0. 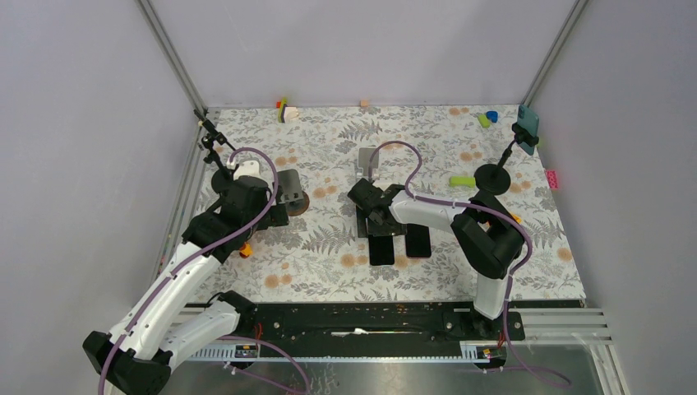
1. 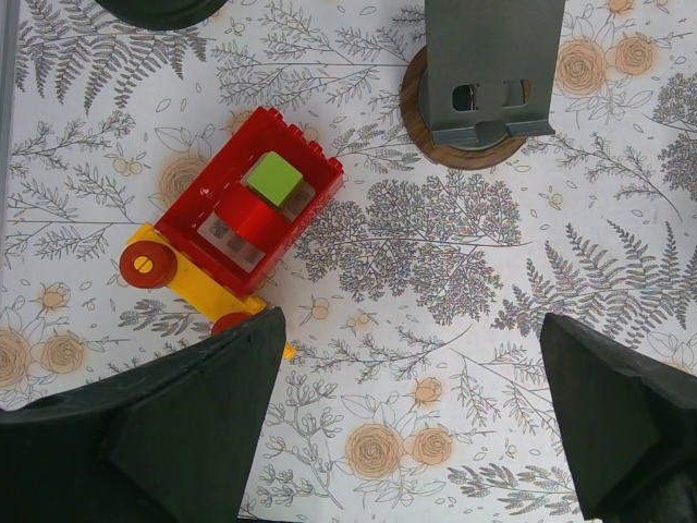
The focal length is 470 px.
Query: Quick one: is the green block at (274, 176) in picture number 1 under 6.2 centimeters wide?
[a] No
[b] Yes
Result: [b] Yes
